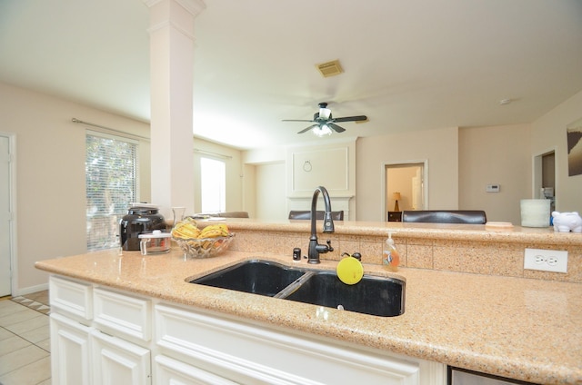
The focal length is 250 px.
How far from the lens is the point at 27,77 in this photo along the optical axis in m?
2.73

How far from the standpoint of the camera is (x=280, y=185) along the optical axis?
22.0ft

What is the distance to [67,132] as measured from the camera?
3.33 m

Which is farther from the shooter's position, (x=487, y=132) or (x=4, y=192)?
(x=487, y=132)

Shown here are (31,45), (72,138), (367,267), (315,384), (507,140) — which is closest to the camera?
(315,384)

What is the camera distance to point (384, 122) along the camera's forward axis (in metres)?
4.32

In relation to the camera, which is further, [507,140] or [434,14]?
[507,140]

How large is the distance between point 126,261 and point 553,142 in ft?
17.4

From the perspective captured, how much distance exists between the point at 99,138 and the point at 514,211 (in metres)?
6.96

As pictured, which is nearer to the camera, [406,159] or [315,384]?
[315,384]

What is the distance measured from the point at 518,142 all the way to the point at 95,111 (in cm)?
690

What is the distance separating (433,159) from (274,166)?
3.75 m

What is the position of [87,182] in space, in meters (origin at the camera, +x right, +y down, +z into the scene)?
(-2.89, -0.14, 3.53)

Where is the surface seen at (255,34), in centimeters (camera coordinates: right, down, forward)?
(-30, -132, 209)

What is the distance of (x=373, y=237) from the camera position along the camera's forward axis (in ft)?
3.55

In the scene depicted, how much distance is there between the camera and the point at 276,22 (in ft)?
6.37

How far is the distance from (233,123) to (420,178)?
391 cm

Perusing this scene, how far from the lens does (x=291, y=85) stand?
9.78 feet

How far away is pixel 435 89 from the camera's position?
3.06 metres

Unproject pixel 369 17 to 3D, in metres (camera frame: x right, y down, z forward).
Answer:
(0.60, -1.33, 1.89)

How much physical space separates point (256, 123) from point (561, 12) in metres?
3.64

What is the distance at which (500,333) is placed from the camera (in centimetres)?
51

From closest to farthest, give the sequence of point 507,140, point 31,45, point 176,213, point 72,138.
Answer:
point 176,213 → point 31,45 → point 72,138 → point 507,140
